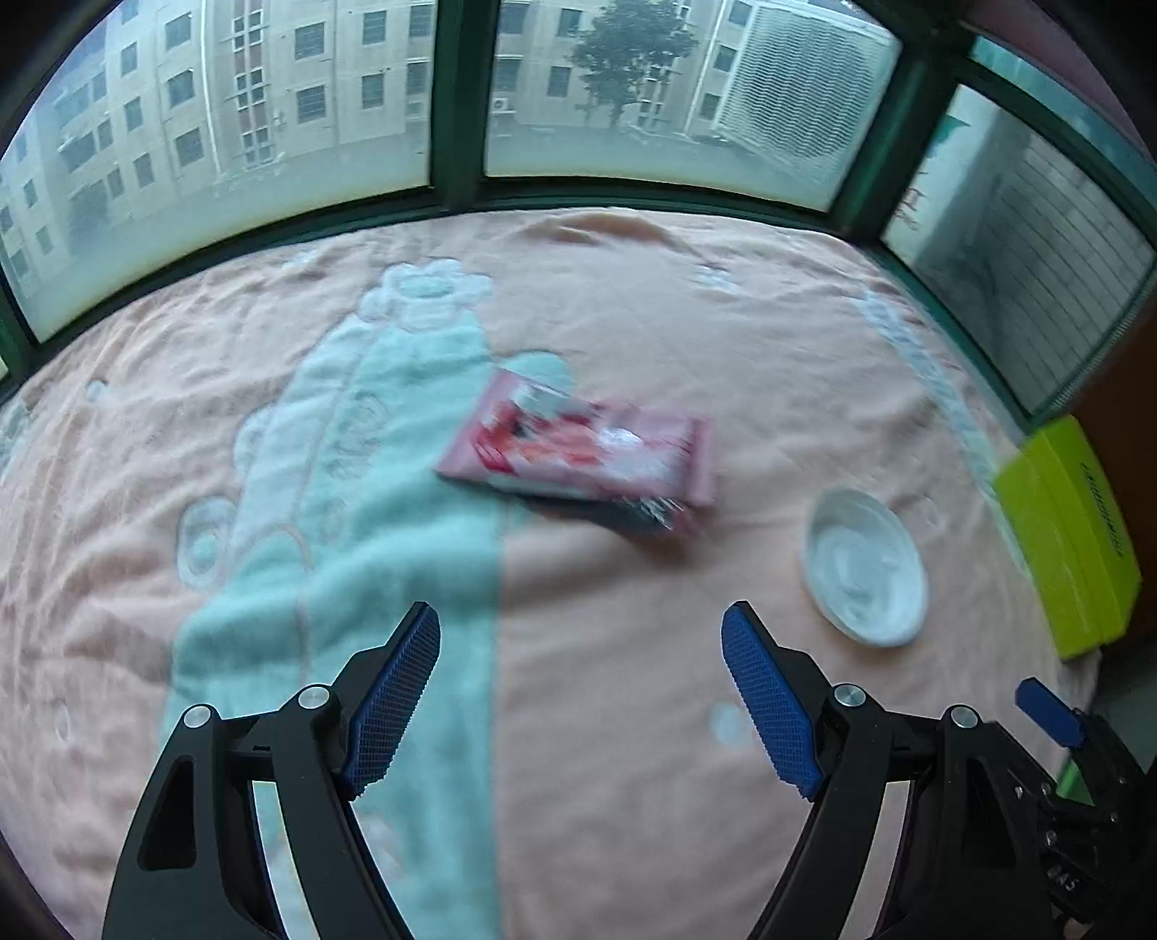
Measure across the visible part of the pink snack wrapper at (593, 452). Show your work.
Actual span ≈ 13.0 cm
Opposite edges: (469, 421), (714, 483)
Span in pixels = √((714 − 469)² + (483 − 421)²) = 253 px
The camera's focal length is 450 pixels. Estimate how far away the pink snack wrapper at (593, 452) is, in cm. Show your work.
Distance = focal length × actual span / span in pixels = 450 × 13.0 / 253 = 23.1 cm
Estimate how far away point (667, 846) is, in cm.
14.1
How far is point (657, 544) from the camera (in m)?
0.21
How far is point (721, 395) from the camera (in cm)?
27.8
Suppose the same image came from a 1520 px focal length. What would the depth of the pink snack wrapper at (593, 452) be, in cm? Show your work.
Distance = focal length × actual span / span in pixels = 1520 × 13.0 / 253 = 78.1 cm
